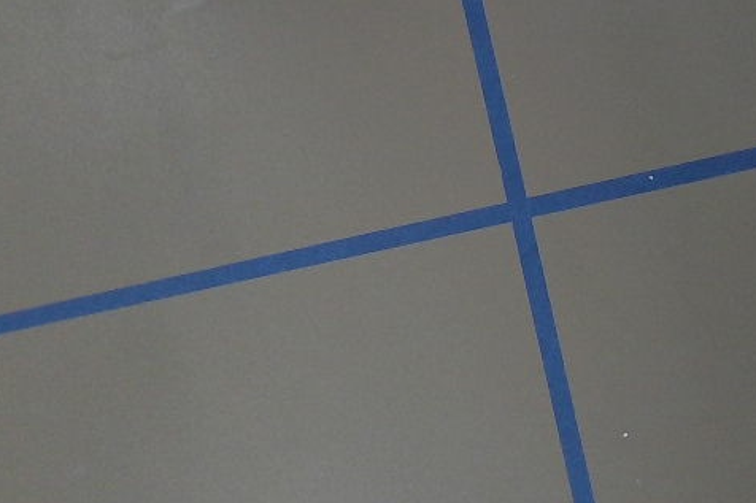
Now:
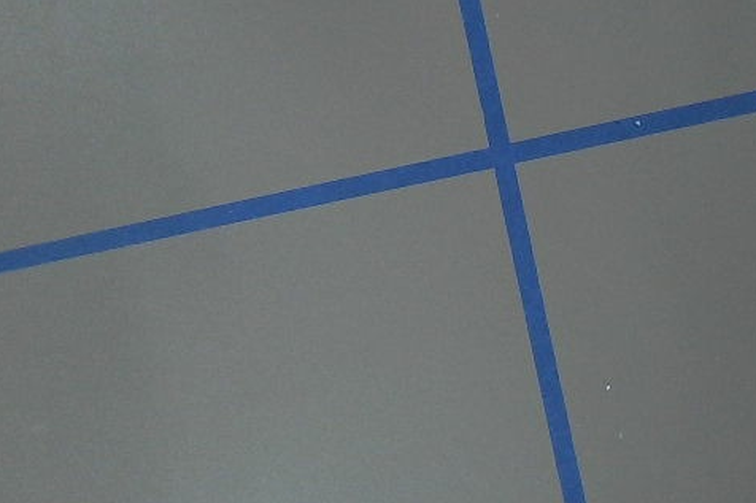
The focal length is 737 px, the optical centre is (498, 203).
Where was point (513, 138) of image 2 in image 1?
[530, 193]
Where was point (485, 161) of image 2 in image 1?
[502, 215]
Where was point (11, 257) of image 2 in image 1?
[55, 310]
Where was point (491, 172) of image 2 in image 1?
[509, 225]
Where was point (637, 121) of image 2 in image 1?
[651, 175]
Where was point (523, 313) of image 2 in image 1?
[541, 362]
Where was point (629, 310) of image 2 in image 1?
[645, 359]
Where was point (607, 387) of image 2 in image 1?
[624, 435]
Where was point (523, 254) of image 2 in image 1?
[541, 305]
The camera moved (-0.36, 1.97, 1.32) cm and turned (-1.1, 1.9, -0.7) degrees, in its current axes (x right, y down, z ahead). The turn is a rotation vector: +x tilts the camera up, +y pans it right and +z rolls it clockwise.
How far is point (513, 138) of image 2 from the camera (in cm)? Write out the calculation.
Same point in image 1: (530, 193)
Lens distortion: small
Without the rotation = (530, 193) rotated by (1.1, -1.9, 0.7) degrees = (506, 179)
Parallax in y = 179 - 138 = 41 px
Pixels from centre = 179 - 203 = -24 px
Depth = (focal length * move down - pixels from centre * move ahead) / parallax = (737 * 1.97 - (-24) * 1.32) / 41 = (1451.89 - (-31.68)) / 41 = 1483.57 / 41 = 36.2 cm
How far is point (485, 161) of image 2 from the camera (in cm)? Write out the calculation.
Same point in image 1: (502, 215)
Lens distortion: small
Without the rotation = (502, 215) rotated by (1.1, -1.9, 0.7) degrees = (477, 201)
Parallax in y = 201 - 161 = 40 px
Pixels from centre = 201 - 203 = -2 px
Depth = (focal length * move down - pixels from centre * move ahead) / parallax = (737 * 1.97 - (-2) * 1.32) / 40 = (1451.89 - (-2.64)) / 40 = 1454.53 / 40 = 36.4 cm
